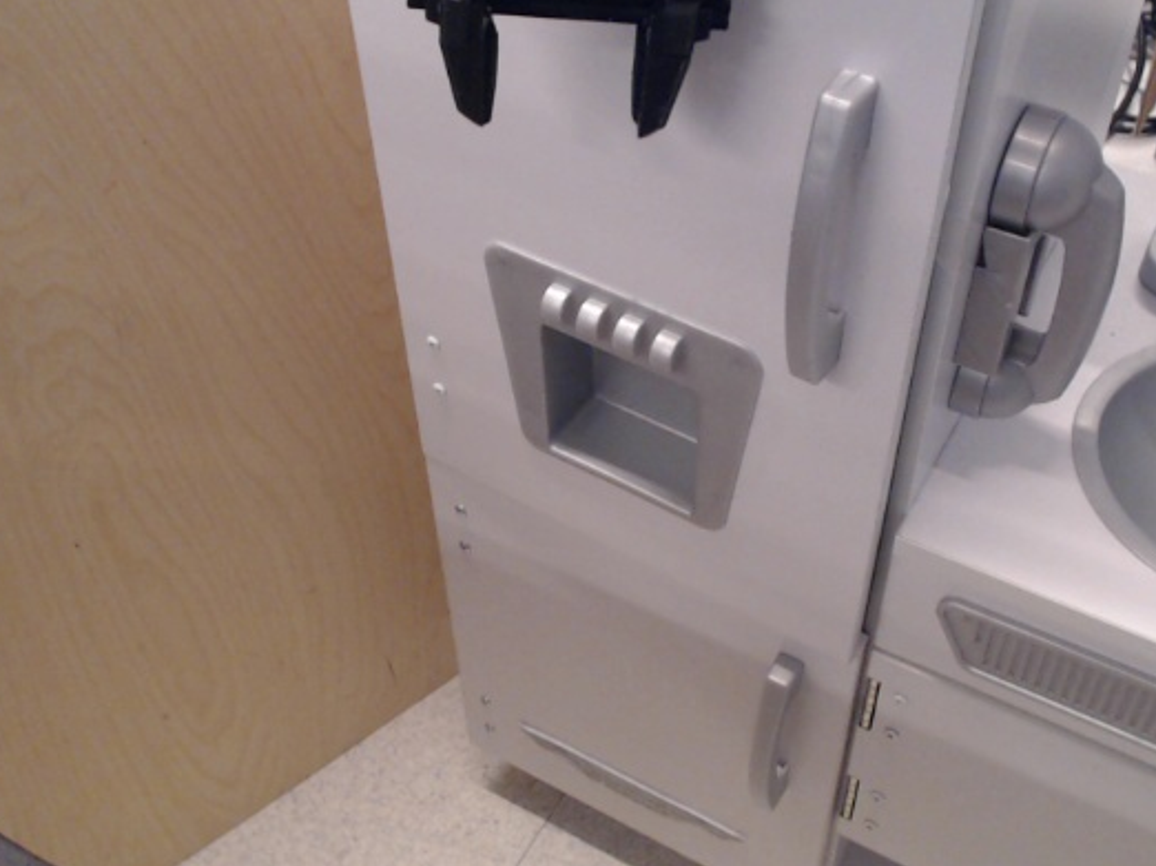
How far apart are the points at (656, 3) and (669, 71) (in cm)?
2.2
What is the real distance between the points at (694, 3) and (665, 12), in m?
0.009
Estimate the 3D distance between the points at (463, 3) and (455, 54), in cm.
1.9
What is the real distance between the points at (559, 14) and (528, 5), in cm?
1.0
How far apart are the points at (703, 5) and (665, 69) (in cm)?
2.3
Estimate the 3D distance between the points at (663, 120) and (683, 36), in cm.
3.5
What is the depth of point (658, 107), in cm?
44.1
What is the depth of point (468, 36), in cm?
42.0
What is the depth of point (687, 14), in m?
0.413
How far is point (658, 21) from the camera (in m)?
0.415
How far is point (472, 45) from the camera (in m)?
0.423
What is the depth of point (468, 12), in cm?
41.4
